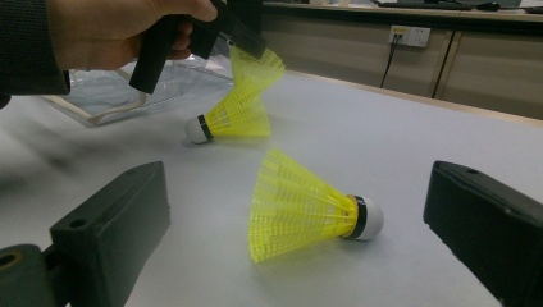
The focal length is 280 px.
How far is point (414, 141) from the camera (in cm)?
29.5
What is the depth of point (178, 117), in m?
0.341
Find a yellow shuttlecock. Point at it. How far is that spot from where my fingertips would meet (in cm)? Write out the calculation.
Where the fingertips would meet: pixel (293, 174), depth: about 11.2 cm
Yellow shuttlecock: pixel (236, 118), depth: about 27.9 cm
Ahead = object depth - fingertip depth = 27.9 - 11.2 = 16.7 cm
Right of the fingertips: about -4.3 cm
Down from the fingertips: about -4.4 cm
Straight-line distance = sqrt(ahead^2 + right^2 + down^2) = sqrt(16.7^2 + (-4.3)^2 + (-4.4)^2) = 17.8 cm
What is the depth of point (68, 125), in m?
0.315
